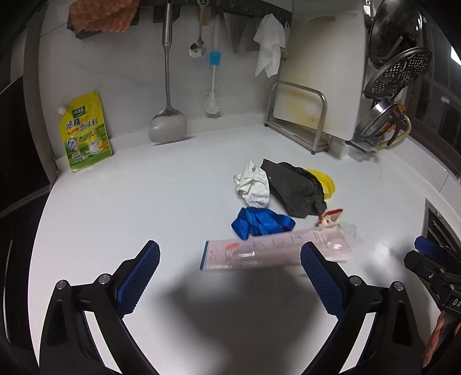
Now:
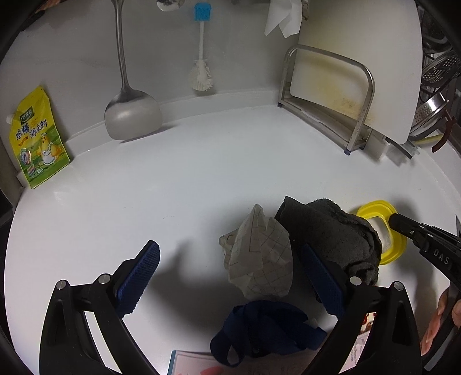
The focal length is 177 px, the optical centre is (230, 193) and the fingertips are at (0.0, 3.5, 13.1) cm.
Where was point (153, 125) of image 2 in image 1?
[181, 134]
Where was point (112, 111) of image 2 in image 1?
[157, 121]
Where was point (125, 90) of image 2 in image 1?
[168, 108]
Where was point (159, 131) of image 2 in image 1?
[182, 140]
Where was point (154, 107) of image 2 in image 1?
[184, 122]
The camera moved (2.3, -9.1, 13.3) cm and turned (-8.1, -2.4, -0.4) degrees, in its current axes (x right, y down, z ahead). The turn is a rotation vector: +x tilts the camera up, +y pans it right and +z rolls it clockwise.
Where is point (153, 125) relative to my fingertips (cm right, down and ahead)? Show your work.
In image 1: (181, 134)
Lens distortion: too large to triangulate
Depth ≈ 26.2 cm
Right of the camera ≈ -12.9 cm
Down from the camera ≈ -11.4 cm
From the fingertips = (right, down, depth) - fingertips = (-12.9, -11.4, 26.2) - (0.0, 3.5, 13.1) = (-12.9, -14.9, 13.1) cm
Between the fingers? no
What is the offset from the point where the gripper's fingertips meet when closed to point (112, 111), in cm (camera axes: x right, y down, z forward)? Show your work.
In image 1: (157, 121)
Lens distortion: too large to triangulate
Depth ≈ 19.4 cm
Right of the camera ≈ -17.2 cm
Down from the camera ≈ -11.8 cm
From the fingertips = (right, down, depth) - fingertips = (-17.2, -11.8, 19.4) - (0.0, 3.5, 13.1) = (-17.2, -15.3, 6.3) cm
Between the fingers? no
